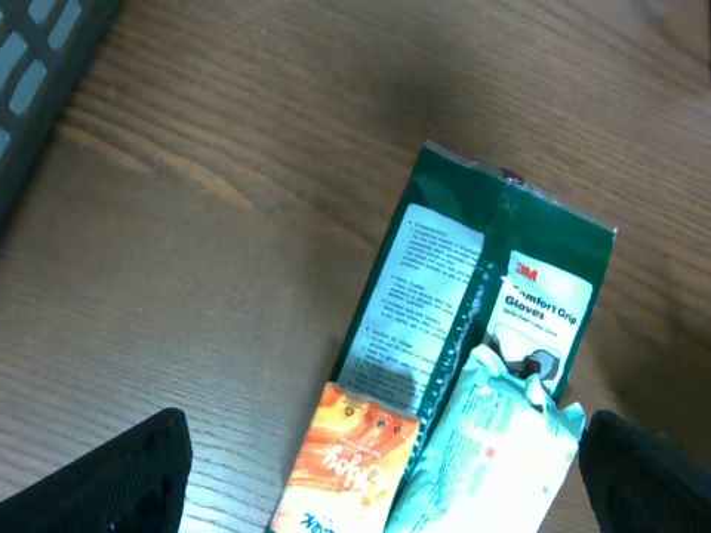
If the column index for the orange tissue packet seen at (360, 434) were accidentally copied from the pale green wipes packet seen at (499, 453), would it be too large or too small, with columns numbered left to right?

Too large.

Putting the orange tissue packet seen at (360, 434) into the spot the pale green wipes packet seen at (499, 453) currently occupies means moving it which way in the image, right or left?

Right.

